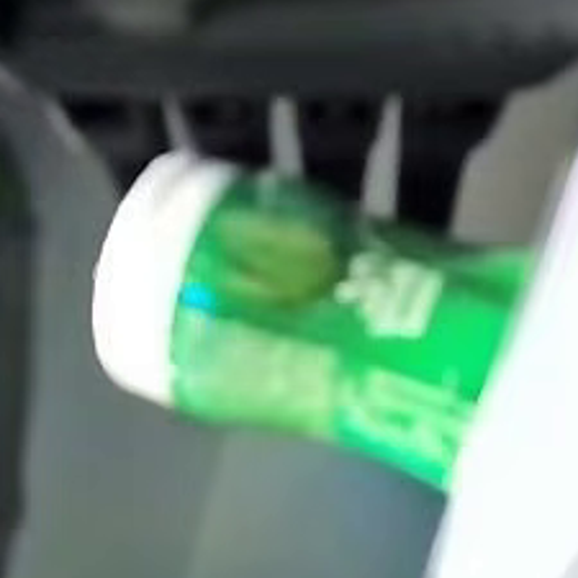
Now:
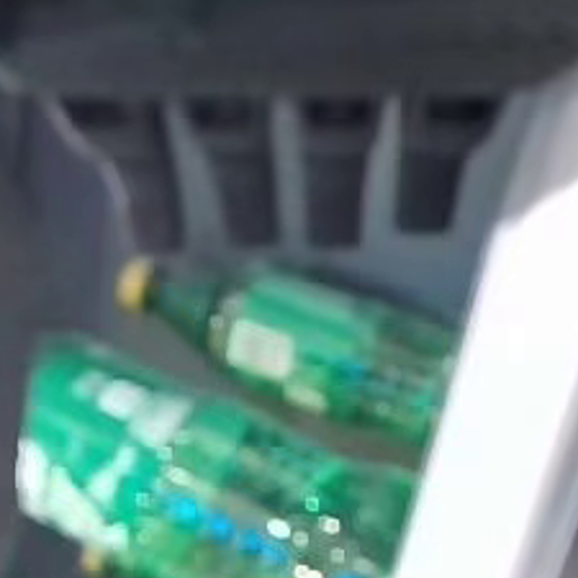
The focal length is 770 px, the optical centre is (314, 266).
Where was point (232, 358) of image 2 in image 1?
out of view
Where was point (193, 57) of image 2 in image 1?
on the gripper
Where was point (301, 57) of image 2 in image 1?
on the gripper
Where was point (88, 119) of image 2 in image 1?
on the gripper
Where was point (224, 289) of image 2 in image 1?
out of view
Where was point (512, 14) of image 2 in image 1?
on the gripper
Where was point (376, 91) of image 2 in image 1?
on the gripper
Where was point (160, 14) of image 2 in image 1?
on the gripper
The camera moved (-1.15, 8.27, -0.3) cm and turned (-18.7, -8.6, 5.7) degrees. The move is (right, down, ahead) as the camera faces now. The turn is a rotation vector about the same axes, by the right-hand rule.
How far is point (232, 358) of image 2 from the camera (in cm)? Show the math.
Match in image 1: out of view, so can't triangulate
Depth ≈ 39.7 cm
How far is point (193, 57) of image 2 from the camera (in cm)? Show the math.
Match in image 1: it moves with the camera, so can't triangulate
Depth ≈ 7.1 cm
